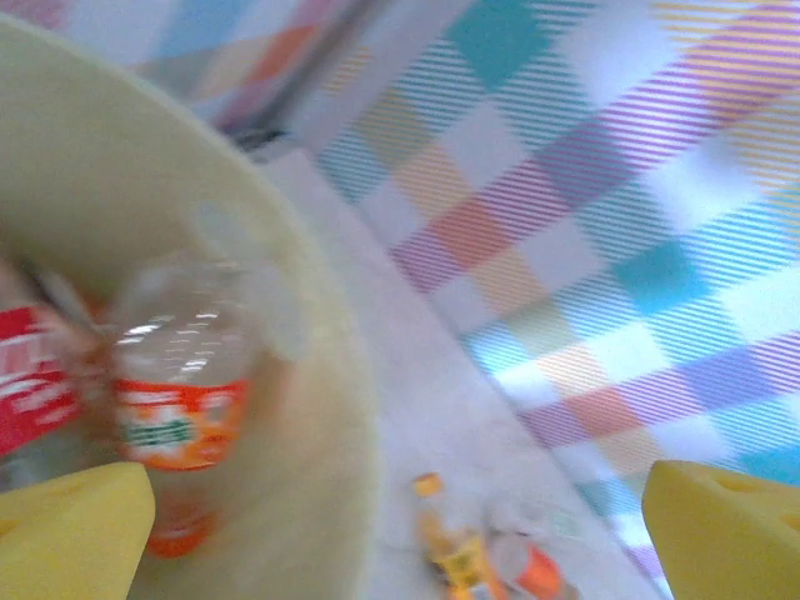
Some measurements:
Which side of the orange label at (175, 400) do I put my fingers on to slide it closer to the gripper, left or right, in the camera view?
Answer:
Left
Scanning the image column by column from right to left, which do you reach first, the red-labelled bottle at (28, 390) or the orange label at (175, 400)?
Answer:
The orange label
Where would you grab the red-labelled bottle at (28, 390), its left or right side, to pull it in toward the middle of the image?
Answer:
Right
